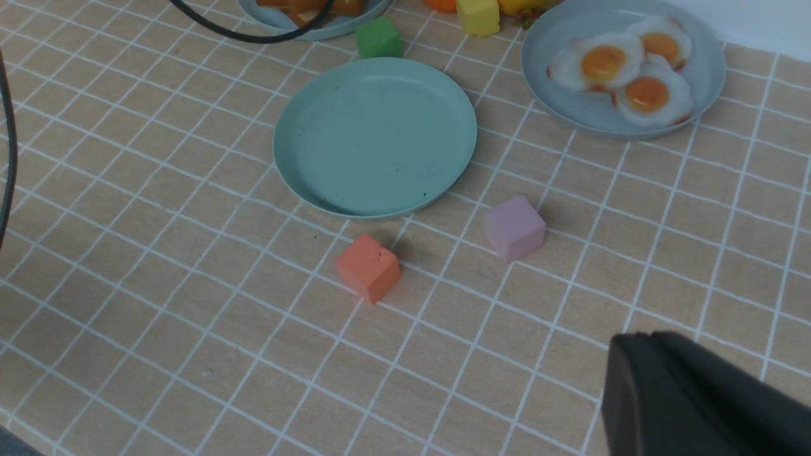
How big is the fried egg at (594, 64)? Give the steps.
Real size ≈ 9.0 cm
Edge pixels: (547, 73), (644, 55)
Size in the image = sqrt((644 - 547)^2 + (73 - 55)^2) = 99 px
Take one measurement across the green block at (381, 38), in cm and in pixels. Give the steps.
Real size ≈ 4.4 cm
Edge pixels: (357, 42), (400, 35)
Size in the image = sqrt((400 - 357)^2 + (42 - 35)^2) = 44 px
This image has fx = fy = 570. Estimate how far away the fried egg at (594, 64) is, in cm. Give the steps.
Depth = focal length * real size / size in the image = 570 * 9.0 / 99 = 51.8 cm
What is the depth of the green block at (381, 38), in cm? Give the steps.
Depth = focal length * real size / size in the image = 570 * 4.4 / 44 = 57.0 cm
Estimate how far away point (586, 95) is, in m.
0.549
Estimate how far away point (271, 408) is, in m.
0.423
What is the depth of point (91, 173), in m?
0.553
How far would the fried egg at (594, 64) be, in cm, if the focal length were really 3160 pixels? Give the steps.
Depth = focal length * real size / size in the image = 3160 * 9.0 / 99 = 287.3 cm
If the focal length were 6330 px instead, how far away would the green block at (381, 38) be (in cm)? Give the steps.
Depth = focal length * real size / size in the image = 6330 * 4.4 / 44 = 633.0 cm
